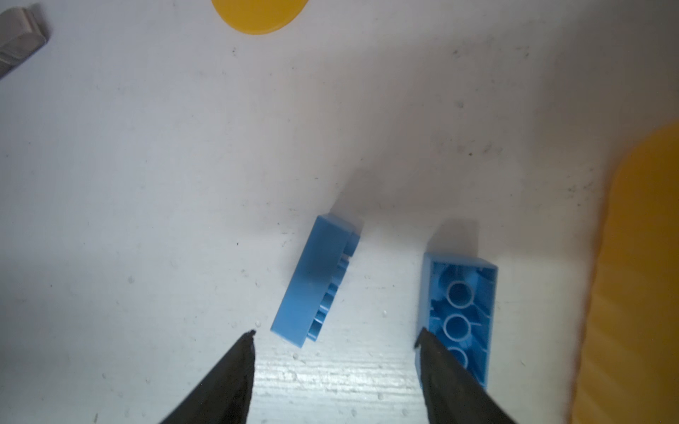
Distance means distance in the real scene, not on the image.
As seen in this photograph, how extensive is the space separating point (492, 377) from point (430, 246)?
8.0 cm

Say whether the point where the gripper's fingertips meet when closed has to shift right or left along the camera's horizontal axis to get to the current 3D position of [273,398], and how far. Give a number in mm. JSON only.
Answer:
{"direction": "left", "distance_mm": 43}

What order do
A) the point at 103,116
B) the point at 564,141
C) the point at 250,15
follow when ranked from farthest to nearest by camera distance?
the point at 103,116
the point at 250,15
the point at 564,141

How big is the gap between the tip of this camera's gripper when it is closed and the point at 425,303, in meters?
0.057

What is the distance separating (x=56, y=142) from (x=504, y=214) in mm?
318

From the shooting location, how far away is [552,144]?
13.2 cm

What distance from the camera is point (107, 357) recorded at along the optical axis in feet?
0.588

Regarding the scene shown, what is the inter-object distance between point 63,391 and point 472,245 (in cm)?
31.8

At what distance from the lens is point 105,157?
0.175 m

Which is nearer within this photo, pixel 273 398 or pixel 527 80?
pixel 527 80

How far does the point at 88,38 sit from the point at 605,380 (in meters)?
0.371

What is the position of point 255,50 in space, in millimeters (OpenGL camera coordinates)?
(-55, 97, -157)

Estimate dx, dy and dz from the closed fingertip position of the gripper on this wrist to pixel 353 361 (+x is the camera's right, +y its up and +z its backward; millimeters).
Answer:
(11, -41, -57)

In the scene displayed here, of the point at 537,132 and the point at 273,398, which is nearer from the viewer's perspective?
the point at 537,132

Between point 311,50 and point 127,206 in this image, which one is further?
point 127,206

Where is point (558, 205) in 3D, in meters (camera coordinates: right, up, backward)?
(0.123, 0.001, -0.132)

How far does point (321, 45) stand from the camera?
0.494ft

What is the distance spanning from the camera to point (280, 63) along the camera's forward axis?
0.507 feet

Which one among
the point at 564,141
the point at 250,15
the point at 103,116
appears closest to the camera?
the point at 564,141

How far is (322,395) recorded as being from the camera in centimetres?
15.5

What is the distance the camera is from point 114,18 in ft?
0.567

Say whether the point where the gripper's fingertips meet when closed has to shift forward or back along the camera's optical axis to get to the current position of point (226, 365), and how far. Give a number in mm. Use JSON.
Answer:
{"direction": "back", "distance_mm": 21}

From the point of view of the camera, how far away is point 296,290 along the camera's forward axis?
0.408 feet

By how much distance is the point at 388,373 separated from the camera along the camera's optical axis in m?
0.148

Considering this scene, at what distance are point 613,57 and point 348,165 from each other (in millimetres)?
151

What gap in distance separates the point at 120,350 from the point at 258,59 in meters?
0.221

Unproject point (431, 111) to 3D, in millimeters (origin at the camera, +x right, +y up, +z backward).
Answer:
(56, 53, -142)
